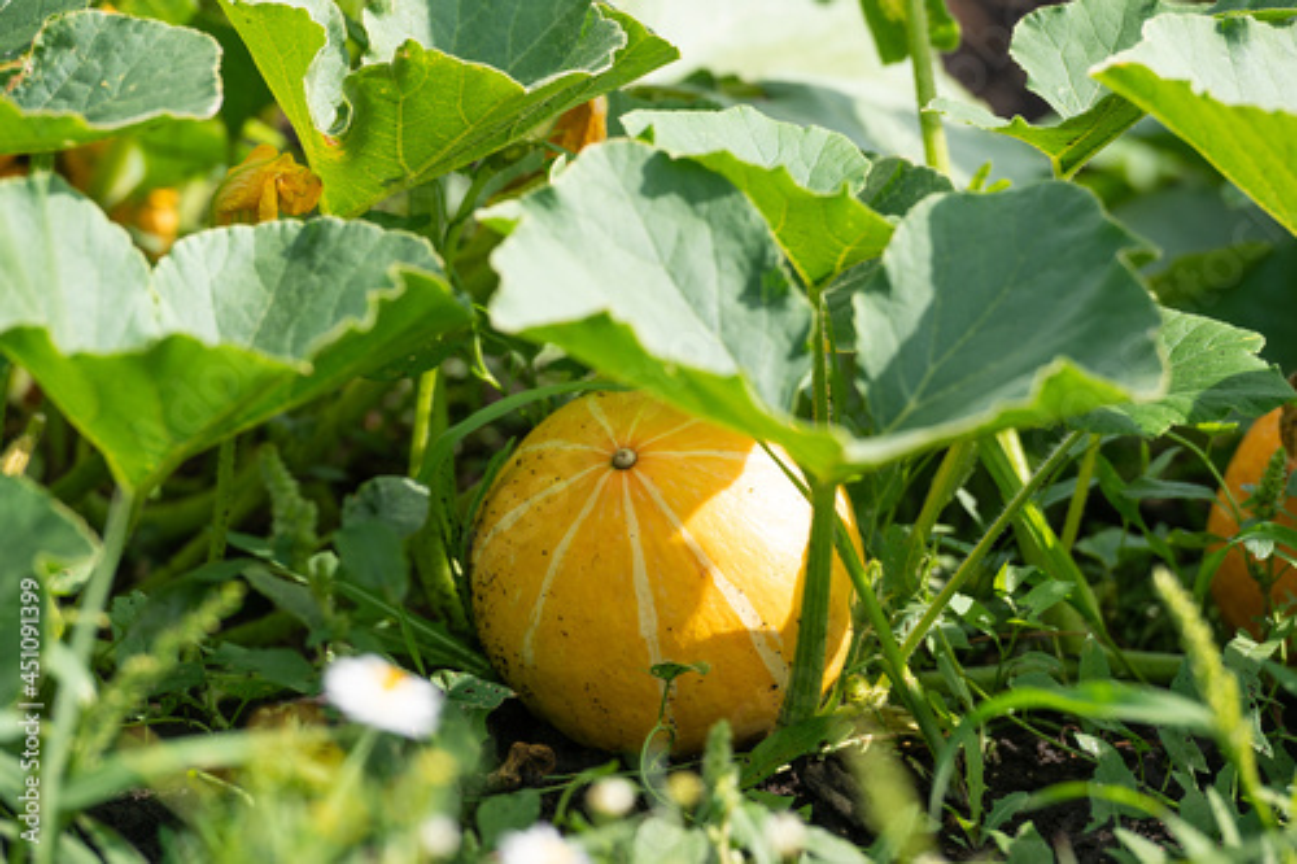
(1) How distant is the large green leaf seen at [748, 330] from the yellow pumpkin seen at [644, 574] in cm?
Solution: About 16.2 centimeters, straight-line.
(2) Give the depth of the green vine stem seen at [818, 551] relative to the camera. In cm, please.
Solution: The depth is 88.0 centimeters.
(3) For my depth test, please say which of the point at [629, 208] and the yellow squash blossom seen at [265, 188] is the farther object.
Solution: The farther one is the yellow squash blossom seen at [265, 188].
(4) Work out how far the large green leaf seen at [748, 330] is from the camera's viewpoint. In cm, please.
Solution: Approximately 83.0 centimeters.
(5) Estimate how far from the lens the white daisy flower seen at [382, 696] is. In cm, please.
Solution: Somewhere near 75.0 centimeters.
